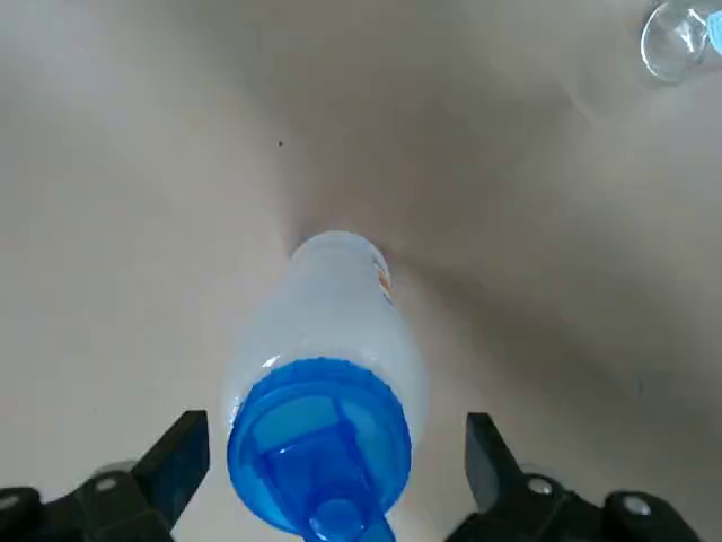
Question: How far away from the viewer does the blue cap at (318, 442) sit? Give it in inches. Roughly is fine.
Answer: 5 in

